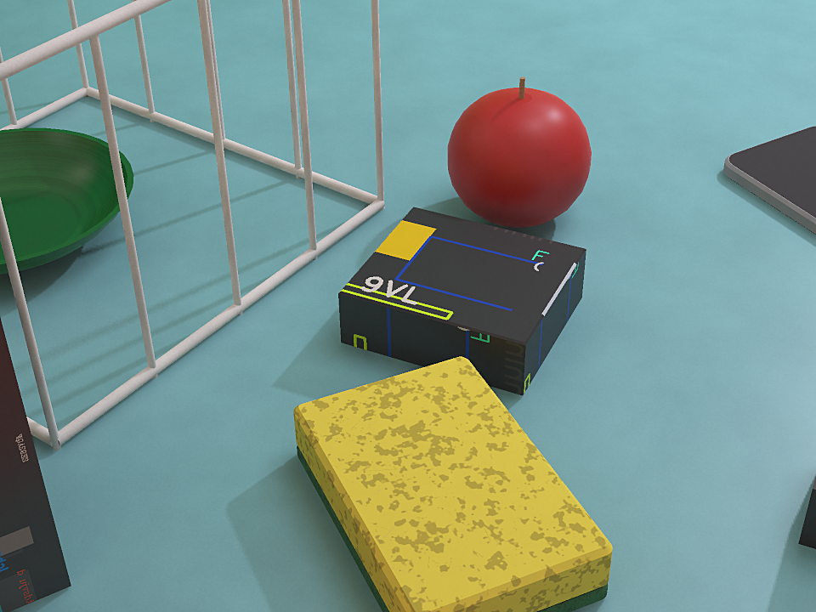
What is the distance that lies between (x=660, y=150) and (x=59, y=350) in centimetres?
32.8

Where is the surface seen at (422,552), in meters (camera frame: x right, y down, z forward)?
(0.005, 0.081, 0.407)

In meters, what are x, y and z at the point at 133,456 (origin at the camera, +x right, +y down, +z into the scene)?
(-0.106, 0.058, 0.481)

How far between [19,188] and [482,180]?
0.239m

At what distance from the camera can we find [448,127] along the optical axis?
0.686 metres

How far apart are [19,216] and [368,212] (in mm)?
172

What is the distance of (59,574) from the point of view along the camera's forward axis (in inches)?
16.68

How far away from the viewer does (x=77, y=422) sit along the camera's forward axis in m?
0.489

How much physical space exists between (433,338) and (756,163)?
22.6 centimetres

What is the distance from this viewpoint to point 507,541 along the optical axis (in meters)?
0.410

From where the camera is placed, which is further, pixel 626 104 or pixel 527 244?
pixel 626 104

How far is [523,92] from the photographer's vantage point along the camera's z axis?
575 millimetres

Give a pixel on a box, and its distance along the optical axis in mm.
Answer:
(463, 297), 514 mm

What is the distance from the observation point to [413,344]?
51.6 centimetres

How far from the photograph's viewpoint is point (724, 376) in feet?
1.689

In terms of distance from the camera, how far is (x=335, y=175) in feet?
2.122

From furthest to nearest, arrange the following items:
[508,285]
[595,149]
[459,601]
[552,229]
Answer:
[595,149]
[552,229]
[508,285]
[459,601]

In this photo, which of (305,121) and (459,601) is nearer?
(459,601)
